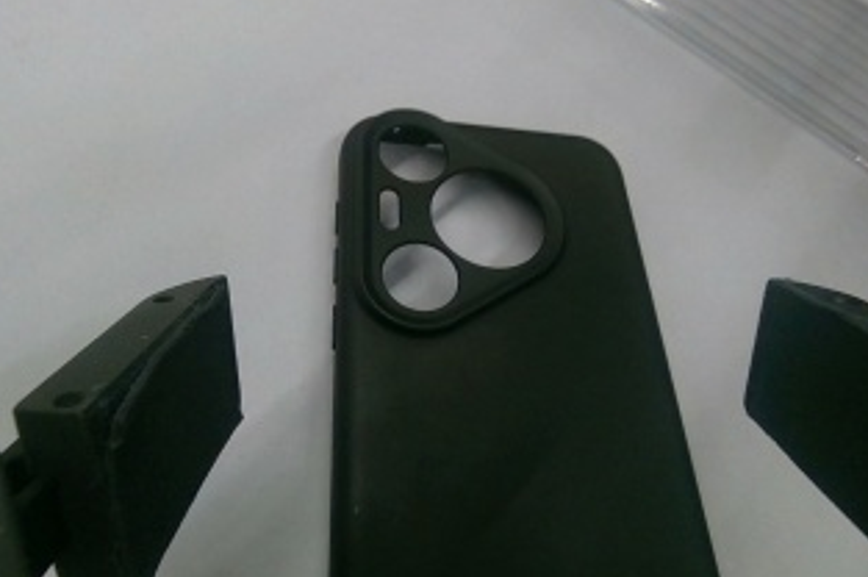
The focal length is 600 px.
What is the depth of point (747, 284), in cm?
16.9
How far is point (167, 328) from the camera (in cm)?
7.3
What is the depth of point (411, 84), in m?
0.18
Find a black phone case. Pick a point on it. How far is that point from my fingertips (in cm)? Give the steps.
Where the fingertips would meet: at (483, 310), depth: about 11.2 cm
Black phone case: at (517, 514), depth: about 11.7 cm
Ahead = object depth - fingertip depth = 11.7 - 11.2 = 0.5 cm
Right of the fingertips: about 0.7 cm
Down from the fingertips: about 4.0 cm
Distance = sqrt(ahead^2 + right^2 + down^2) = sqrt(0.5^2 + 0.7^2 + 4.0^2) = 4.1 cm
